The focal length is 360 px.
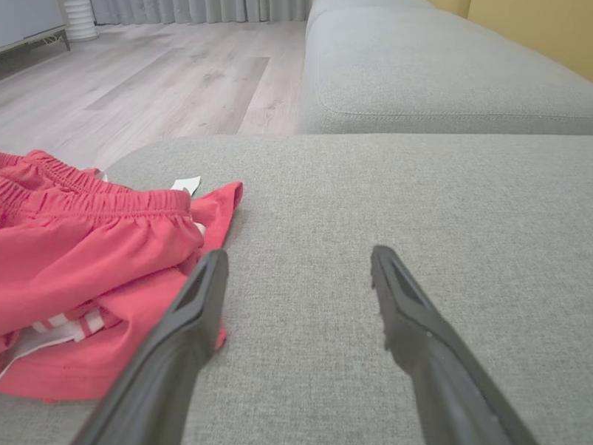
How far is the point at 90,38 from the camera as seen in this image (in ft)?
9.37

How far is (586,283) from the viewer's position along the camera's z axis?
0.21 metres

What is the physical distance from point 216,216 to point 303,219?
66 millimetres

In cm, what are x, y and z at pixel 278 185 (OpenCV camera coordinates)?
(-1.6, -3.2, 32.1)

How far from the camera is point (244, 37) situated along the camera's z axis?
278.5cm

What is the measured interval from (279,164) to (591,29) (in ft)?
2.69

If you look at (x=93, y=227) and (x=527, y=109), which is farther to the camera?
(x=527, y=109)

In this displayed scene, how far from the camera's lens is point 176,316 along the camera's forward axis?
3.13 inches

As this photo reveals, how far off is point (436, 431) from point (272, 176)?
0.29 meters

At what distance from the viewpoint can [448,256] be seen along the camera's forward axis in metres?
0.24

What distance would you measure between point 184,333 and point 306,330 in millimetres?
133

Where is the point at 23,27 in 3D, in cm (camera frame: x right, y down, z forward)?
(-166.2, -118.7, 214.3)

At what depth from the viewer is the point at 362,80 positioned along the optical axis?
25.30 inches

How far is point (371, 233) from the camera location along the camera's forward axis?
260 millimetres

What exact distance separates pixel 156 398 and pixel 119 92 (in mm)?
2017

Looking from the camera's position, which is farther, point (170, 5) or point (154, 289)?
point (170, 5)

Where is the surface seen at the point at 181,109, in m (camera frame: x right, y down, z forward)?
(-0.494, -0.487, 1.556)

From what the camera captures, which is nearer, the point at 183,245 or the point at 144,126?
the point at 183,245

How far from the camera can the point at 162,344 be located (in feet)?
0.24

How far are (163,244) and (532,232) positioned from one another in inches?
9.63

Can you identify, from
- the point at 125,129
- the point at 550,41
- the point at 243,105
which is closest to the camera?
the point at 550,41

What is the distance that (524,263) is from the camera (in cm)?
22.9

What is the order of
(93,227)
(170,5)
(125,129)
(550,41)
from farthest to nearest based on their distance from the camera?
1. (170,5)
2. (125,129)
3. (550,41)
4. (93,227)
